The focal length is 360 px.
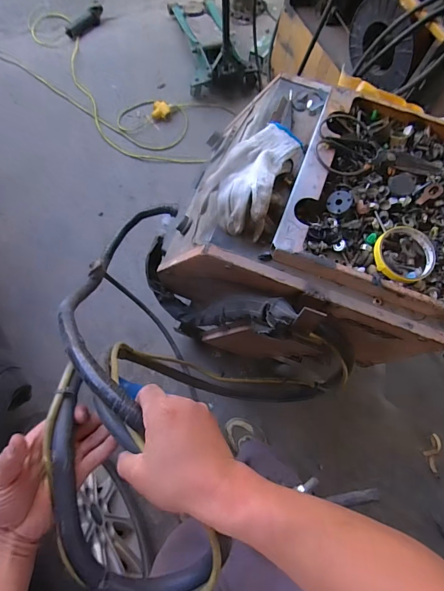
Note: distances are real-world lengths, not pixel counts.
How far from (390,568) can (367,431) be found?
1.080m

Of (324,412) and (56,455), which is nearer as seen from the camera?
(56,455)

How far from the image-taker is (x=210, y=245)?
52.1 centimetres

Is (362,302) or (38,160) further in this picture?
(38,160)

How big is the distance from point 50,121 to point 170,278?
142.4 cm

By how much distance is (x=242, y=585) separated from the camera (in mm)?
447

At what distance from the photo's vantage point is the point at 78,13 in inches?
73.24

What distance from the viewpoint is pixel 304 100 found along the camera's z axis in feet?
1.975

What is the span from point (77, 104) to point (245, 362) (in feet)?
4.754

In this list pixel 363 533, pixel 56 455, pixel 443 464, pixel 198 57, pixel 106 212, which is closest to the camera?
pixel 363 533

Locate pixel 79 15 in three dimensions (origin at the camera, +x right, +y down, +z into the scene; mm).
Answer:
(-735, -1449, 1839)

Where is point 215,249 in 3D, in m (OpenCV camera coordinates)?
(-0.009, -0.068, 0.521)

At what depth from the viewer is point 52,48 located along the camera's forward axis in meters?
1.798

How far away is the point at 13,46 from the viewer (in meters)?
1.823

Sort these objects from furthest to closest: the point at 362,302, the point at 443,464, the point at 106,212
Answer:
the point at 106,212, the point at 443,464, the point at 362,302

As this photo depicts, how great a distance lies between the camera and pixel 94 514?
894mm

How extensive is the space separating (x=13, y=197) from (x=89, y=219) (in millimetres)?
339

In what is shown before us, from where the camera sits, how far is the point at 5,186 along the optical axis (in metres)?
1.505

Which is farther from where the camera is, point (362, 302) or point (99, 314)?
point (99, 314)

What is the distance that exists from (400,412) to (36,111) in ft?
6.747

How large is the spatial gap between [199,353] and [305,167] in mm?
890

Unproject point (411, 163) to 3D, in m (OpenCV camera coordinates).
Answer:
(0.285, -0.200, 0.536)

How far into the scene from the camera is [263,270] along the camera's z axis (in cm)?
51.6
